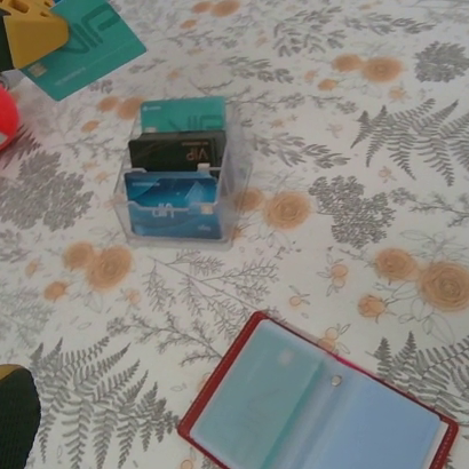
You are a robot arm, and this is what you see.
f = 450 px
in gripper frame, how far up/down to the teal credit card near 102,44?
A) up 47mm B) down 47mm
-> A) up 47mm
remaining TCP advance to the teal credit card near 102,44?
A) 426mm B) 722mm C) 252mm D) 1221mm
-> C) 252mm
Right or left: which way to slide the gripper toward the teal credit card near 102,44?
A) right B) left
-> B) left
